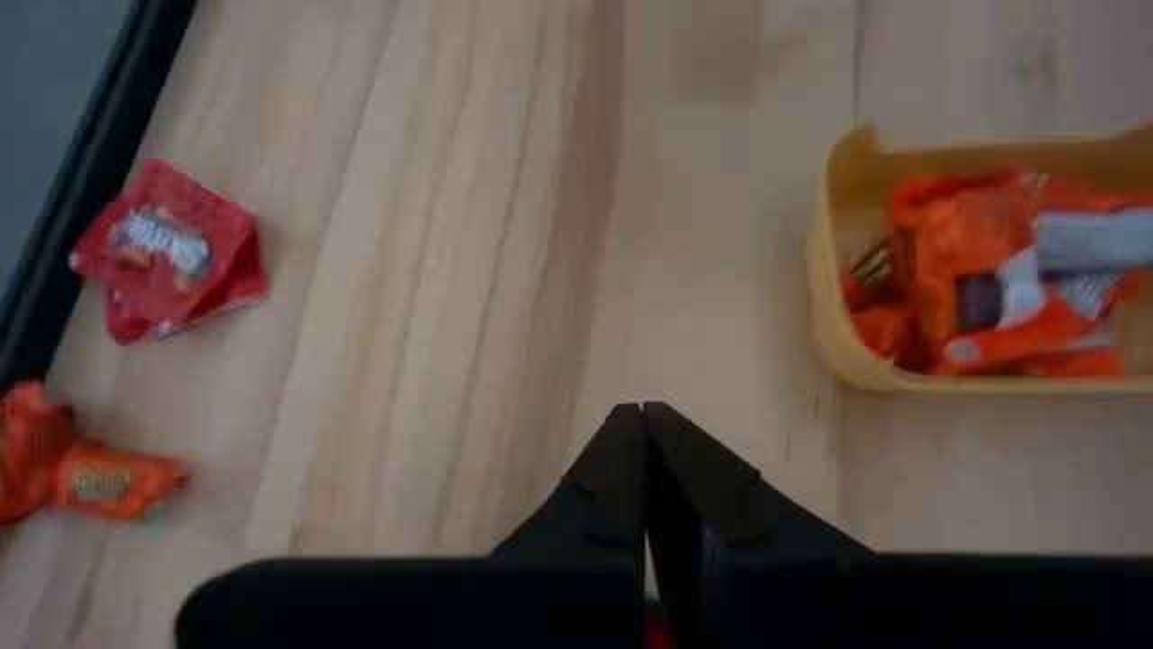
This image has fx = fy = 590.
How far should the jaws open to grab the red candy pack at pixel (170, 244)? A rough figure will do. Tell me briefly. The red candy pack at pixel (170, 244): about 9 cm.
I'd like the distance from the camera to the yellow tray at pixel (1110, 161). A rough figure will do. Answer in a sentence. I'd estimate 23 cm.
